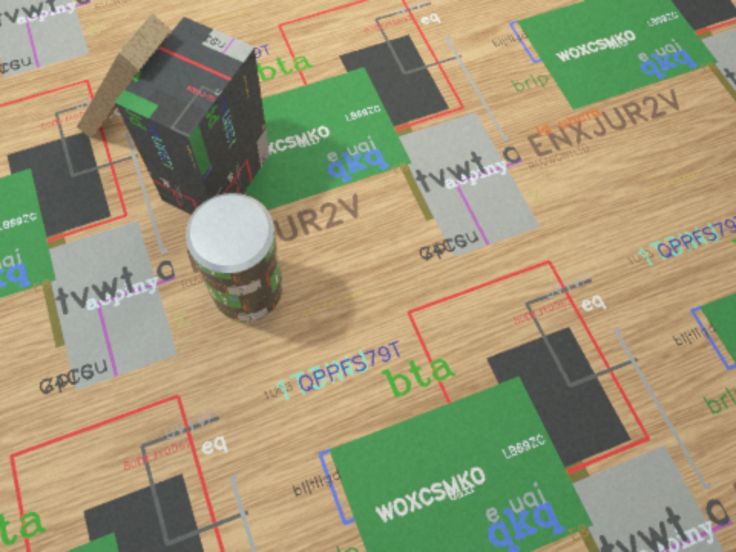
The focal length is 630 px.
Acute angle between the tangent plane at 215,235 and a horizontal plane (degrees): 0 degrees
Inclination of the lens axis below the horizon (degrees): 67 degrees
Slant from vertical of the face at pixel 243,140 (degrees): 0 degrees
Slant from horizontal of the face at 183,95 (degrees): 0 degrees
